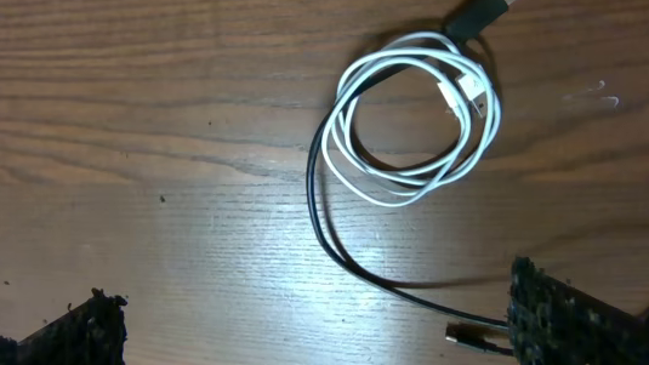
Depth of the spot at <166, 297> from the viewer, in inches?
The depth is 12 in.

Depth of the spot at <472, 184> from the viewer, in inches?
The depth is 9 in.

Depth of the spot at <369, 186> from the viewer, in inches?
The depth is 10 in.

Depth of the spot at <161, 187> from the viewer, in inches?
The depth is 10 in.

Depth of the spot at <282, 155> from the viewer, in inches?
The depth is 10 in.

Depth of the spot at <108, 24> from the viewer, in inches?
The depth is 9 in.

